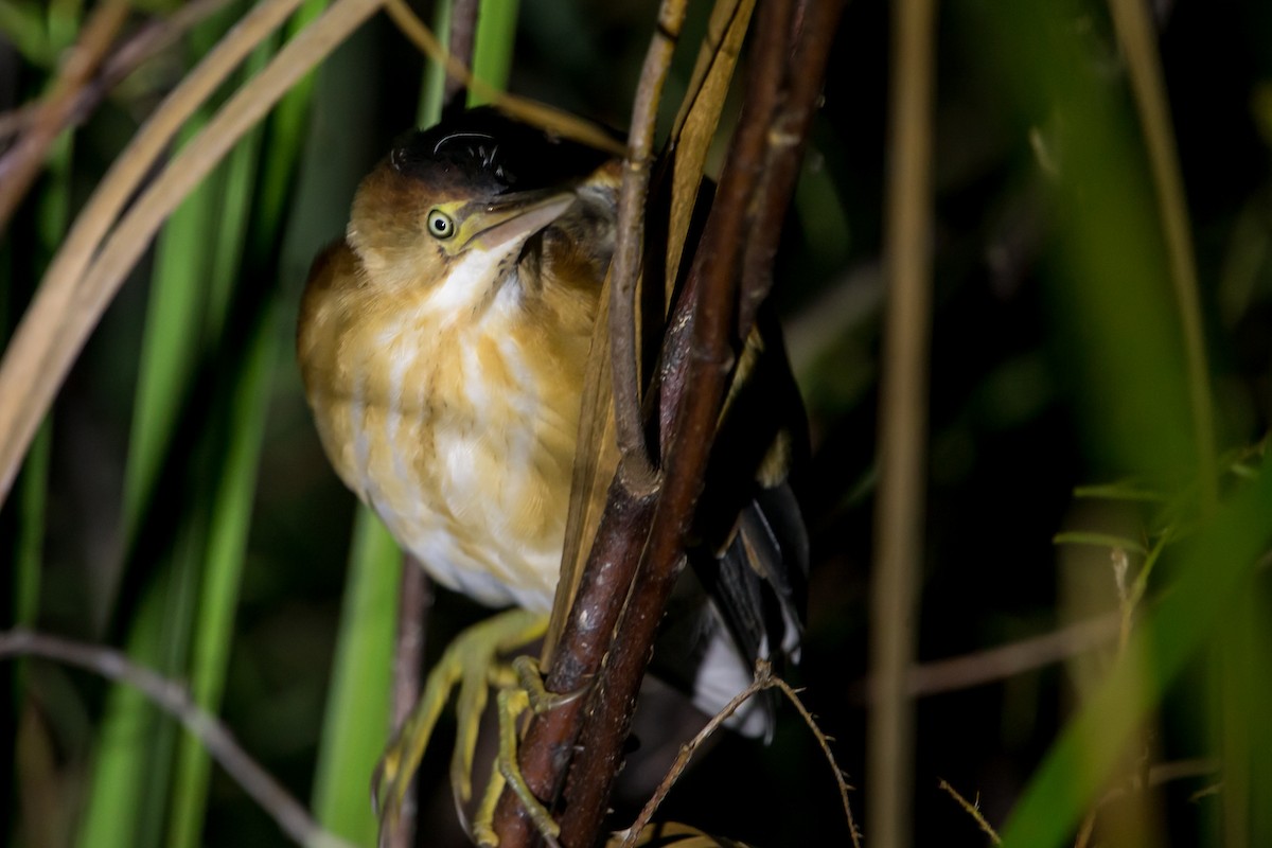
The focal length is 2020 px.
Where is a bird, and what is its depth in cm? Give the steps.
Position in the image: (510, 382)
Opposite edges: (357, 189), (770, 727)
Apparent span = √((770 − 357)² + (727 − 189)²) = 678 px
True span ≈ 20.0 cm
Distance from the camera = focal length × true span ÷ apparent span = 2020 × 20.0 ÷ 678 = 59.6 cm
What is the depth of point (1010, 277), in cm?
74.6
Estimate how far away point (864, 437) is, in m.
0.76
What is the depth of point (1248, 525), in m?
0.37
